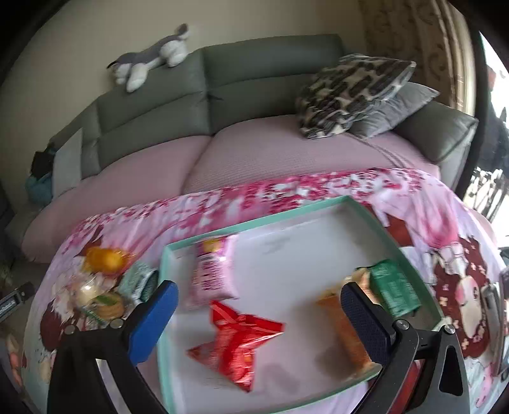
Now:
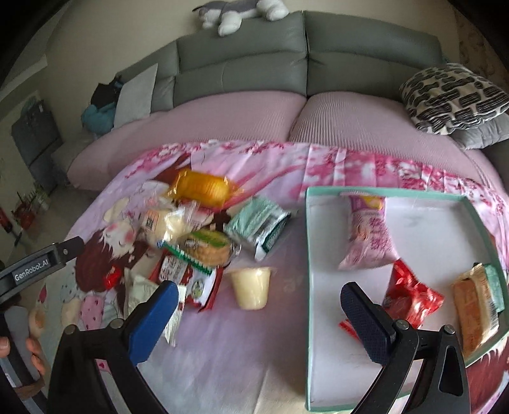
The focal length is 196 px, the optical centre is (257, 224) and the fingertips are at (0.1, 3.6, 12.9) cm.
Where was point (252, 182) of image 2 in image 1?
[140, 245]
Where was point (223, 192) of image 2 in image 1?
[116, 261]
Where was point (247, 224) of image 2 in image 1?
[128, 284]
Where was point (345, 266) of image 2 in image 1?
[189, 306]
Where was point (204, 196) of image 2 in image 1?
[105, 267]
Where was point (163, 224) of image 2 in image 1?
[81, 293]
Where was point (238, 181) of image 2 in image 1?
[132, 246]
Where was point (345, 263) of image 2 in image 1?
[188, 304]
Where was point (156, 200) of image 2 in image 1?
[77, 275]
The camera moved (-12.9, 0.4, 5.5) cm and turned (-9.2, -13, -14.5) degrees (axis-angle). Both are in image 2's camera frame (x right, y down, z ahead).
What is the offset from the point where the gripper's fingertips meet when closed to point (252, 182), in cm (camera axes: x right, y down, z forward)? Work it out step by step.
Same point in image 1: (140, 245)
Lens distortion: too large to triangulate
Depth by eye ≈ 30.0 cm
Right of the camera ≈ -0.9 cm
Down from the camera ≈ -6.5 cm
Offset = (right, down, depth) − fingertips = (-0.9, -6.5, 30.0) − (0.1, 3.6, 12.9) = (-1.0, -10.1, 17.1) cm
Between the fingers? no
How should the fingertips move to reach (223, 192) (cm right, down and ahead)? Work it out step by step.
Same point in image 1: (116, 261)
Lens distortion: too large to triangulate
Depth by eye ≈ 25.8 cm
Right of the camera ≈ -4.6 cm
Down from the camera ≈ -4.3 cm
Offset = (right, down, depth) − fingertips = (-4.6, -4.3, 25.8) − (0.1, 3.6, 12.9) = (-4.7, -7.9, 12.9) cm
Between the fingers? no
